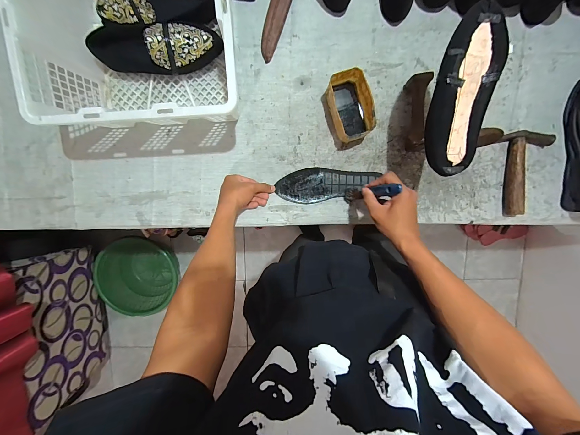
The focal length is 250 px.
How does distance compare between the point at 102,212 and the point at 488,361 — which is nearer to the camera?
the point at 488,361

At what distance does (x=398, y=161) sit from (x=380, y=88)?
16.2 cm

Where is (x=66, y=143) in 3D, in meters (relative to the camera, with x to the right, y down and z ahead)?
(-0.493, -0.163, 0.551)

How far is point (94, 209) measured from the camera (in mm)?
577

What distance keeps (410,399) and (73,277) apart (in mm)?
1346

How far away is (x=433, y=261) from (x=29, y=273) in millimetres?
1235

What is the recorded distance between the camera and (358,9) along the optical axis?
0.52 metres

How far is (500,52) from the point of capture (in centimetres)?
35.0

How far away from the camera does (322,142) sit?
1.826ft

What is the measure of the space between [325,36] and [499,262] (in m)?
1.50

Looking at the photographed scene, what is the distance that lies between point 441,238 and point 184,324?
1407 mm

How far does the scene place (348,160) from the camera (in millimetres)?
562

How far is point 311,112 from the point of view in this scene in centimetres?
55.0

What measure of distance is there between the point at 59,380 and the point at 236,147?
118.2 centimetres

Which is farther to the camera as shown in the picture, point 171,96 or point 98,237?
point 98,237

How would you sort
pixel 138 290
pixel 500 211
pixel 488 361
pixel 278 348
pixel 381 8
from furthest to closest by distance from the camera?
1. pixel 138 290
2. pixel 500 211
3. pixel 381 8
4. pixel 488 361
5. pixel 278 348

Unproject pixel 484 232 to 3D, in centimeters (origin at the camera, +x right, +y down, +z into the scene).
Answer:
(101.3, 7.8, 129.8)

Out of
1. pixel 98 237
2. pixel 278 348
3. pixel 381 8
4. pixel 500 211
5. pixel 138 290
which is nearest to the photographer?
pixel 278 348

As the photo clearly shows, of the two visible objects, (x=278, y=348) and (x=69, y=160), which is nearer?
(x=278, y=348)

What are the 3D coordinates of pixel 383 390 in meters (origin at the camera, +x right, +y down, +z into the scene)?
(0.079, 0.146, 0.211)

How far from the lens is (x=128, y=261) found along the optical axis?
133.8 centimetres

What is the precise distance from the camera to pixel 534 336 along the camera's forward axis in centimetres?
130.6

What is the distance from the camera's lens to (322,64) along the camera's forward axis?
53.1 cm
